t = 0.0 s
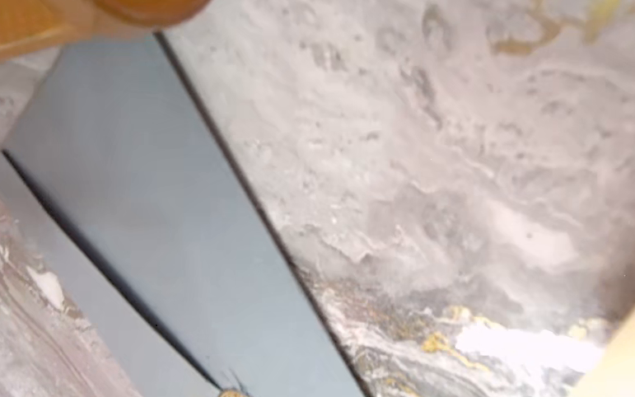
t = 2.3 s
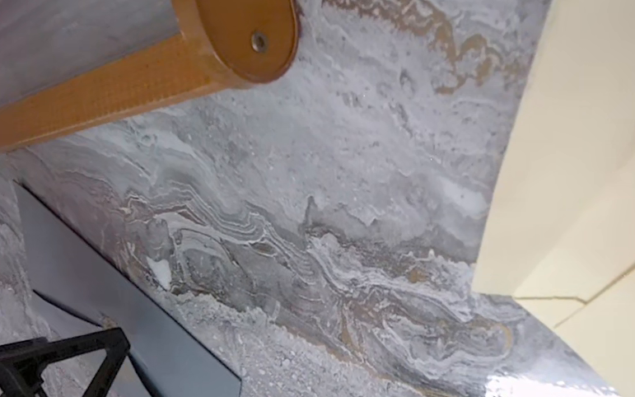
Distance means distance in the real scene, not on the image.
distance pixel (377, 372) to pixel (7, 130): 0.243 m.
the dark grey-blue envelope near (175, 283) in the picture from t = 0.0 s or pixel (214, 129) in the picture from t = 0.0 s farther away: The dark grey-blue envelope near (175, 283) in the picture from t = 0.0 s.
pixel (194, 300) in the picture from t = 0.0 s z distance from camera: 0.172 m.
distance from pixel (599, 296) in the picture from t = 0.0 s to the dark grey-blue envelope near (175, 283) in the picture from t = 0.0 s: 0.123 m.
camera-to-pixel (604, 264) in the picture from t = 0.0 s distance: 0.093 m.
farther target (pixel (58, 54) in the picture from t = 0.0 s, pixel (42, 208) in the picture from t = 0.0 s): Pixel (42, 208) in the picture from t = 0.0 s.
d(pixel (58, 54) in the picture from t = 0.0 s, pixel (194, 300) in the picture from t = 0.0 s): 0.072 m.
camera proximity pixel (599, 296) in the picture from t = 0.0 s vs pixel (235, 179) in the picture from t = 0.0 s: Pixel (599, 296) in the picture from t = 0.0 s.
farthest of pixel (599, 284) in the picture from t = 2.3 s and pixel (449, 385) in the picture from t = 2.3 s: Pixel (449, 385) in the picture from t = 2.3 s.
